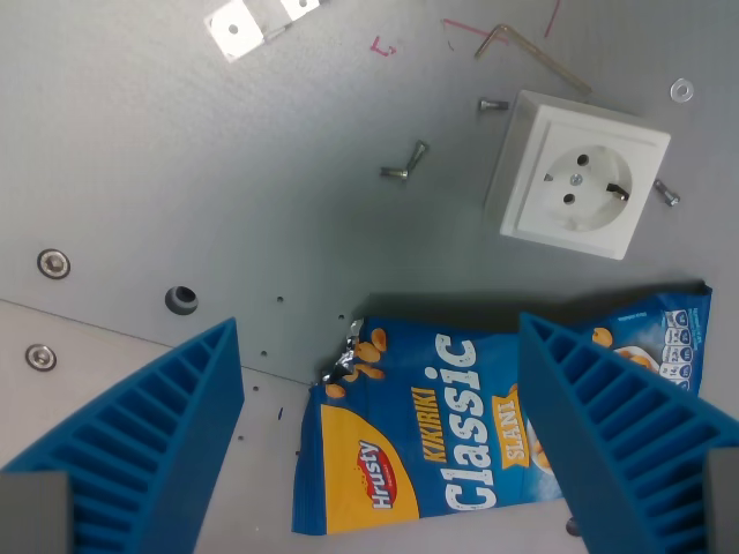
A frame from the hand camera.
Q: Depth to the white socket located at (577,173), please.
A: 302 millimetres.
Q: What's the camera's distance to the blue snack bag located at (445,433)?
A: 349 millimetres.
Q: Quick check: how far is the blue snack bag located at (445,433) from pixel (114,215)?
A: 191 millimetres.
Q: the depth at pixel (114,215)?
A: 333 millimetres.
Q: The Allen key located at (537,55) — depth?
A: 305 millimetres.
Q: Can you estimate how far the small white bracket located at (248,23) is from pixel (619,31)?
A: 157 millimetres.
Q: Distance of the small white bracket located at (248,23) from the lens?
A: 294 millimetres.
